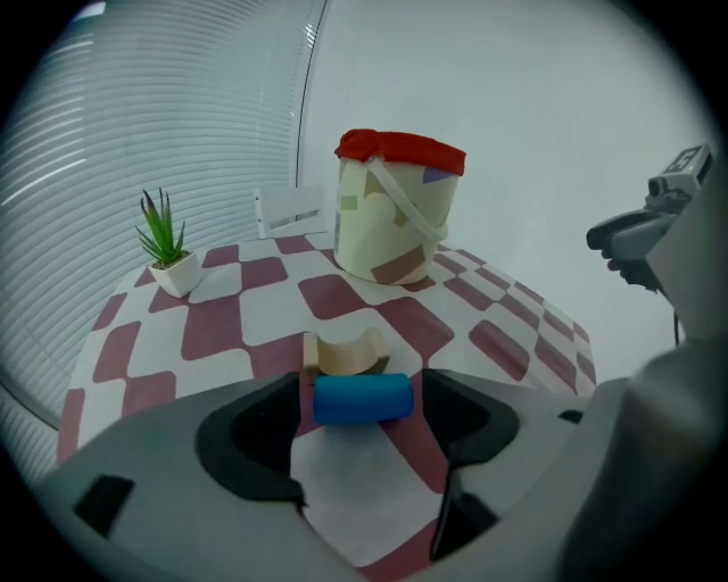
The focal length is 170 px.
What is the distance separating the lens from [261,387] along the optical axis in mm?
62

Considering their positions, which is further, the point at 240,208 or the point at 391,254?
the point at 240,208

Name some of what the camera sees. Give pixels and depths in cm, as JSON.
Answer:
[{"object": "wooden arch block", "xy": [347, 354], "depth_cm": 13.6}, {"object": "blue cylinder block", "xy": [361, 399], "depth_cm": 9.4}]

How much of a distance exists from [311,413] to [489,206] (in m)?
0.85

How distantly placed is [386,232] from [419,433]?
0.21 meters

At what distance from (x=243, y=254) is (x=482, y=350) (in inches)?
15.54

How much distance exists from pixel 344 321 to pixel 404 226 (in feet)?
0.44

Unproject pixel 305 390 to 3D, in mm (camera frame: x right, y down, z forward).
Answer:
(-45, 75, 116)

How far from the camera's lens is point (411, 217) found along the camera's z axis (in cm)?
19.0

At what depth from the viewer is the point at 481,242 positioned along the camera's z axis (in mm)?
661

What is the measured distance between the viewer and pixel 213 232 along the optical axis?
15.42 inches

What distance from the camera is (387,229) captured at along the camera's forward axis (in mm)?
203

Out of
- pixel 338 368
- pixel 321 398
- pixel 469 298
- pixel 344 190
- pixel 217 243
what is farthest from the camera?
pixel 217 243

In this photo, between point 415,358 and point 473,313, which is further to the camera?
point 473,313

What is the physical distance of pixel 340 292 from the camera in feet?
0.72

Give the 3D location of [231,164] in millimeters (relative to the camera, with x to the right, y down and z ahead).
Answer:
(-386, -370, 350)

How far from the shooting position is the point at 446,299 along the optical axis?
24.3cm

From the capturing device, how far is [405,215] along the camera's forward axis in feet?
0.62
